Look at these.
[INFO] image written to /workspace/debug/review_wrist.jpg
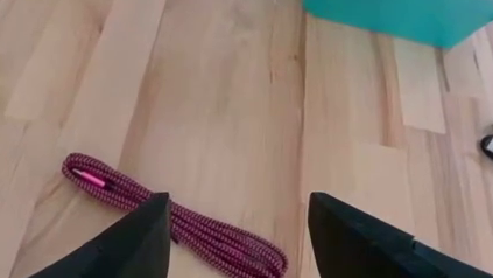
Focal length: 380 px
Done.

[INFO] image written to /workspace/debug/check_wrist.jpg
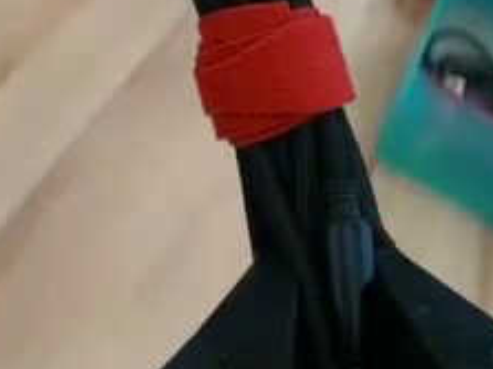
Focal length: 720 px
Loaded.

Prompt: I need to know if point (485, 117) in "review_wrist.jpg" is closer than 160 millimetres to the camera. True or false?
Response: False

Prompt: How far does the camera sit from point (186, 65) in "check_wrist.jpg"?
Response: About 393 millimetres

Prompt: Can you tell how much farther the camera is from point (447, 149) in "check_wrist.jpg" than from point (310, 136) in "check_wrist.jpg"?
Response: About 265 millimetres

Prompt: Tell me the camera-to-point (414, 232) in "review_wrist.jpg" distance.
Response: About 302 millimetres

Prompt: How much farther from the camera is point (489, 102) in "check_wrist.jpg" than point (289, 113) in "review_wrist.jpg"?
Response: 103 millimetres

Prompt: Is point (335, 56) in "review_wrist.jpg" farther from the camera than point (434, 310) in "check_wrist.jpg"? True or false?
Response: True

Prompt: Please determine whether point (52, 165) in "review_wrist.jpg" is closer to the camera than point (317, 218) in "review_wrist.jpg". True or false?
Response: False

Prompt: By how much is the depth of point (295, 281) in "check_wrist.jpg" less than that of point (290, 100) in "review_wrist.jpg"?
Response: 239 millimetres

